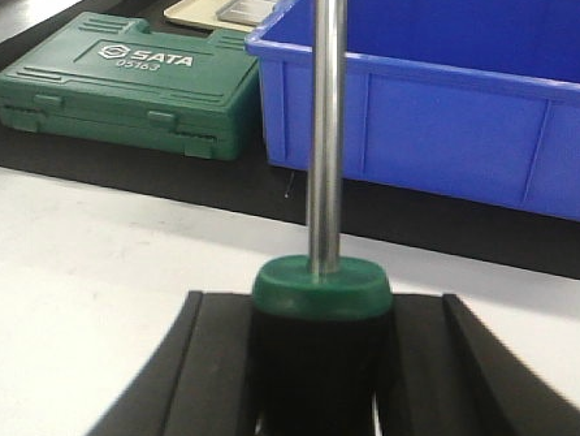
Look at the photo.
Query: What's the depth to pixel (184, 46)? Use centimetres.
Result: 94.3 centimetres
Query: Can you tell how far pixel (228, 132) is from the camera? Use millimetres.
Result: 807 millimetres
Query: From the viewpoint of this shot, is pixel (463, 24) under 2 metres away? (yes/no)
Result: Yes
